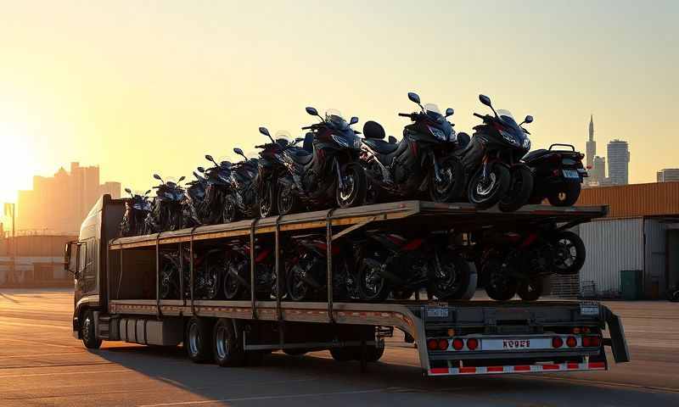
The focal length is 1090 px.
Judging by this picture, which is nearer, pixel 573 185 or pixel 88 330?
pixel 573 185

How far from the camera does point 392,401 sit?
13.1 m

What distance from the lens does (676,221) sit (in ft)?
188

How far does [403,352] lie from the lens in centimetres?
2180

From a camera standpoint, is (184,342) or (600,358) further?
(184,342)

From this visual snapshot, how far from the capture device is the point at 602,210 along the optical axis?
15.1 m

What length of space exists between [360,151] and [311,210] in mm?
1529

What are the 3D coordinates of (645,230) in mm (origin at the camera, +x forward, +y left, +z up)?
(57656, -16130, -1409)

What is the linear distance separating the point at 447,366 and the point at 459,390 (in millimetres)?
1076

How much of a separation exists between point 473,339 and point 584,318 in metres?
1.77

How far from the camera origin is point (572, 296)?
56.3 meters

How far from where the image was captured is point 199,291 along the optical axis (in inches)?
796

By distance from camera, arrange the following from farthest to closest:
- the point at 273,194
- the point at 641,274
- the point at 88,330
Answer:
the point at 641,274 > the point at 88,330 > the point at 273,194

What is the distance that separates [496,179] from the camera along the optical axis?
44.9 ft

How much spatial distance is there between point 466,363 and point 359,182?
320 cm

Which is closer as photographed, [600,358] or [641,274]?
[600,358]

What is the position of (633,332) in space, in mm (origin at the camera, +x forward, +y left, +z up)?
(27953, -7516, -3308)

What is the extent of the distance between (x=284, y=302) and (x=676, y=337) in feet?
42.9

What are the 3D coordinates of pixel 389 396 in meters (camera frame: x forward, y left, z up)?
(13.66, -0.62, -2.41)

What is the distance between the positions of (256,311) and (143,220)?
7141mm

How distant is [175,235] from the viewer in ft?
68.0

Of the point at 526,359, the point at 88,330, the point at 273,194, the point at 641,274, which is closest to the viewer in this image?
the point at 526,359

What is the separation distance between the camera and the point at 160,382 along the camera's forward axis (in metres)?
16.0
